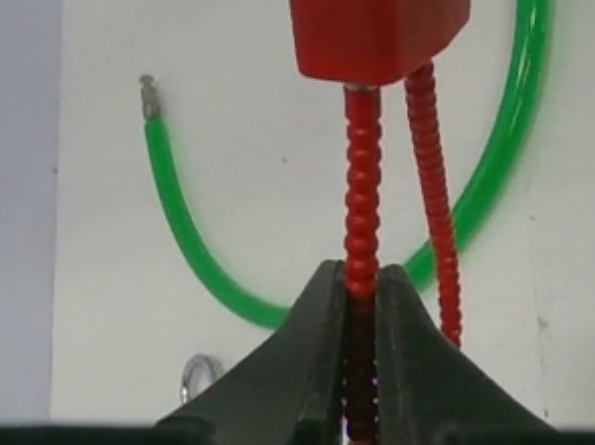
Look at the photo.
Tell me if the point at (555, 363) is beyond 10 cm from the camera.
yep
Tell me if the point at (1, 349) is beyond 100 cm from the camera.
nope
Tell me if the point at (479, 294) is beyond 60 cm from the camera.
nope
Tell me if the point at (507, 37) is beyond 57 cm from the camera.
nope
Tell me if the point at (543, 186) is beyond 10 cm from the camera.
yep
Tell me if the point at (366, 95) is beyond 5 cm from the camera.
yep
